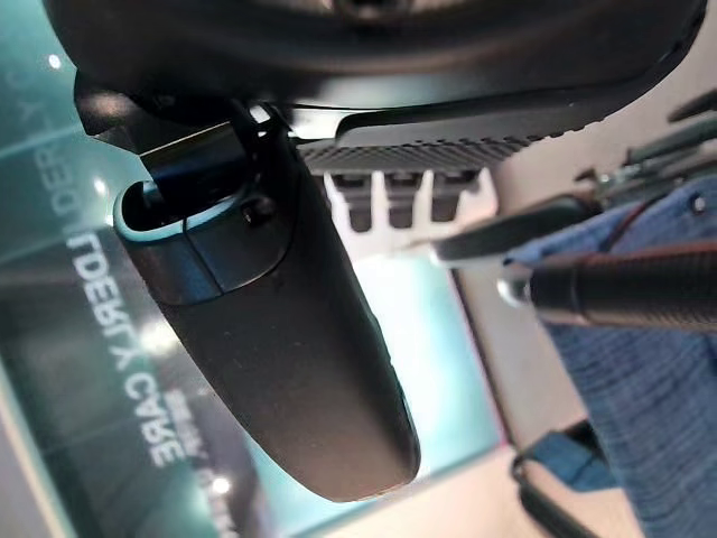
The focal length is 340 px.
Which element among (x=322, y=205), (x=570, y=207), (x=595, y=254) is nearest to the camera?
(x=322, y=205)

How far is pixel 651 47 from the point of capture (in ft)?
0.146

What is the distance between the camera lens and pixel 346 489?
8.7cm

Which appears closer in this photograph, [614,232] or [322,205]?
[322,205]

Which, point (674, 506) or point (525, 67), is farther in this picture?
point (674, 506)

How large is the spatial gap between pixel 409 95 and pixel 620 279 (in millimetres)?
146

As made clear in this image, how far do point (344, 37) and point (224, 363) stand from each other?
5.6cm

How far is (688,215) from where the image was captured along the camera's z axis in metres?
0.220

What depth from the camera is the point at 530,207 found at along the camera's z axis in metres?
0.395

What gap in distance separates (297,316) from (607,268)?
15.6 cm

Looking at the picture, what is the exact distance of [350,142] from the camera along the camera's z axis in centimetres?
6.6

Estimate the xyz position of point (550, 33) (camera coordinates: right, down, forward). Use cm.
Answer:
(2.4, -3.1, 4.2)

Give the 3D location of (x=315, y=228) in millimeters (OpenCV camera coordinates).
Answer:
(-8, -9, 61)

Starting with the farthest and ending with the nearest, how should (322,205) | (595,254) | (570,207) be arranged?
1. (570,207)
2. (595,254)
3. (322,205)

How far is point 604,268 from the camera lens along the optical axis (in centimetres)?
15.5

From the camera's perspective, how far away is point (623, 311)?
14.6 centimetres

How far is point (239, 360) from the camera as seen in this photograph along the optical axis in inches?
2.50

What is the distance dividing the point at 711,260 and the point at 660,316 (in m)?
0.027

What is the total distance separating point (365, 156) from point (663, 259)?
0.136 meters

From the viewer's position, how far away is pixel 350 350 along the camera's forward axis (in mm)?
67

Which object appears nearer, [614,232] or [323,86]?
[323,86]

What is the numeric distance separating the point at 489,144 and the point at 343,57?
0.038 m

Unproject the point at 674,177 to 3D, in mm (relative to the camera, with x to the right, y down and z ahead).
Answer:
(283, -92, 299)
